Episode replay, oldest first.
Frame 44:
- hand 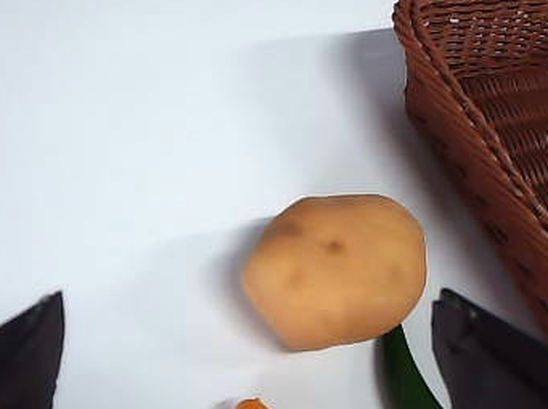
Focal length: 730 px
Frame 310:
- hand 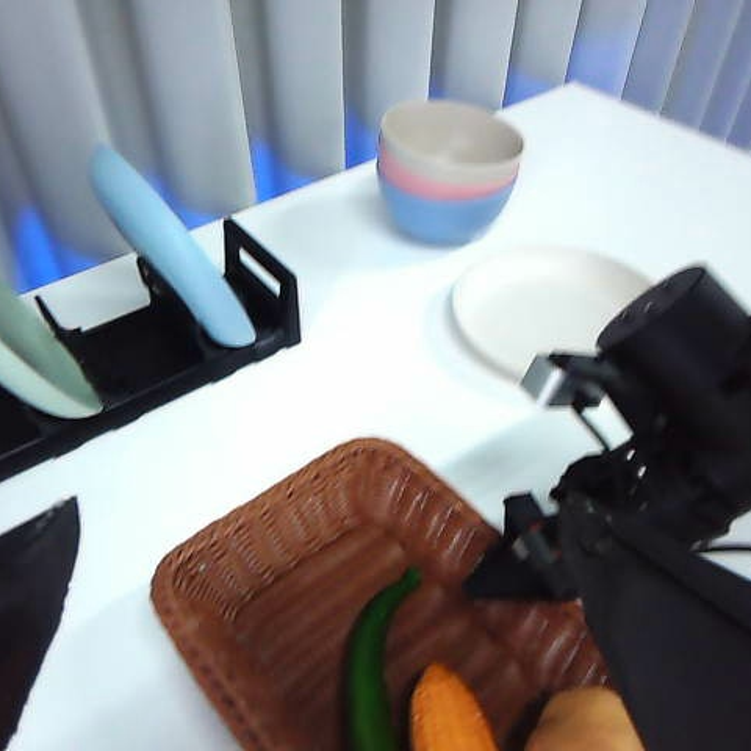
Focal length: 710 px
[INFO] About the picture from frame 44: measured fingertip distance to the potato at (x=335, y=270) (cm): 16.4
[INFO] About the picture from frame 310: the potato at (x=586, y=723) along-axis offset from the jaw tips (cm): 15.6
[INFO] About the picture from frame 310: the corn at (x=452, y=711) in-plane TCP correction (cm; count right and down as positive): 7.0, 23.1
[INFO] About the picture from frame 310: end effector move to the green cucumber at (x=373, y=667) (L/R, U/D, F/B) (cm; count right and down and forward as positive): 2.9, 23.4, 21.7
